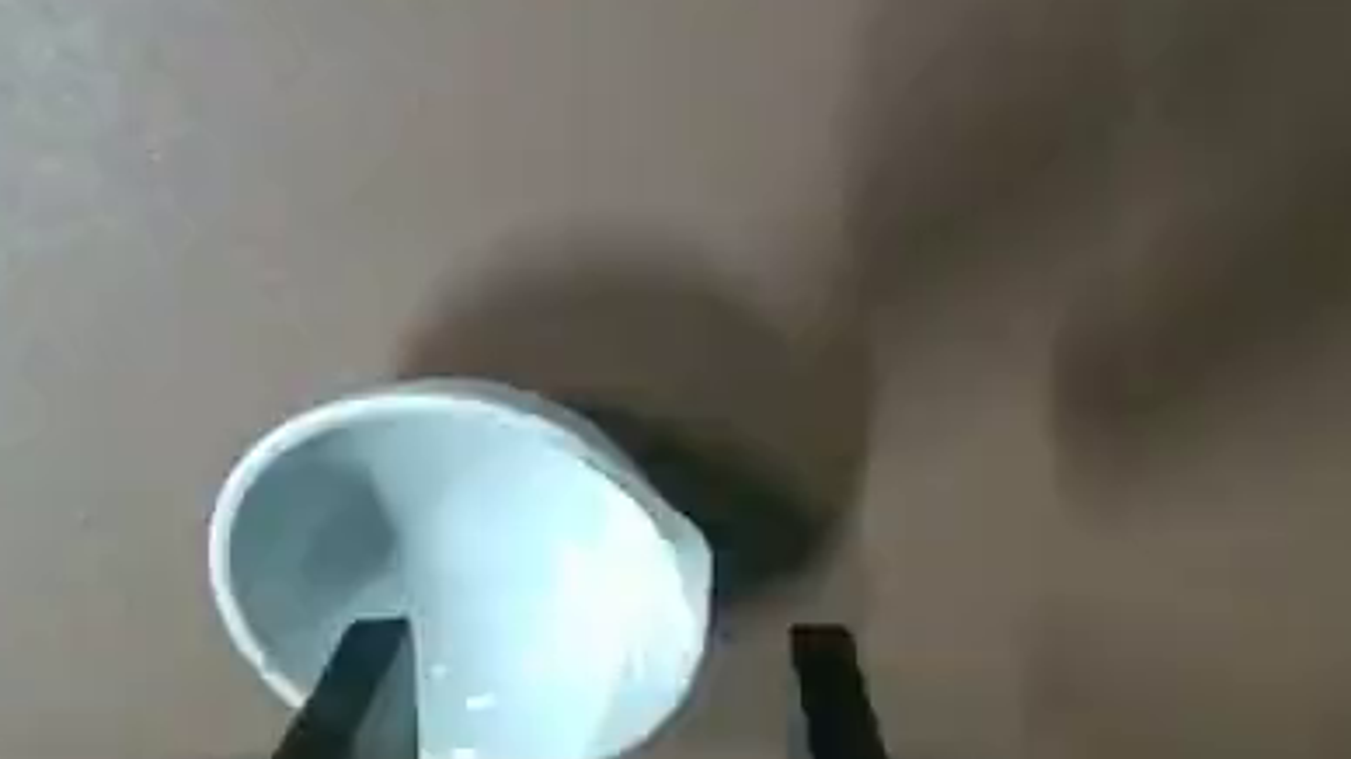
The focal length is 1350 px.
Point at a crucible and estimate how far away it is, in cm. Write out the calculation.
Location: (551, 590)
Edges: (237, 463), (691, 685)
Span in pixels = √((691 − 237)² + (685 − 463)²) = 505 px
Actual span ≈ 6.3 cm
Distance from the camera = focal length × actual span ÷ span in pixels = 1350 × 6.3 ÷ 505 = 16.8 cm
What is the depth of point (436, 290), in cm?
17.6
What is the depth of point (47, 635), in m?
0.218
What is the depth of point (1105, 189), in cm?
15.7
